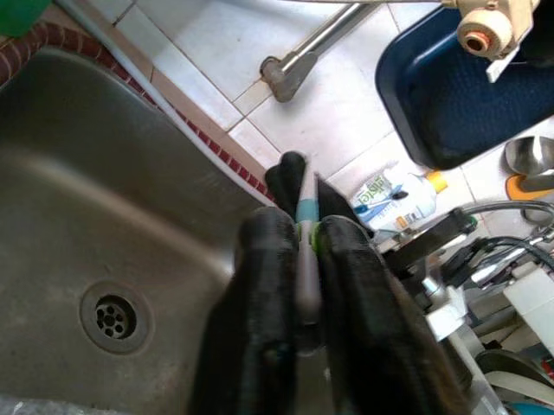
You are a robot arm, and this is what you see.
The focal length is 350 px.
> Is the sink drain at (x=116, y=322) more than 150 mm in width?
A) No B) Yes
A) No
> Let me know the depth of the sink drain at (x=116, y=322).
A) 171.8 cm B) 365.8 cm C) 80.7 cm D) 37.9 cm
D) 37.9 cm
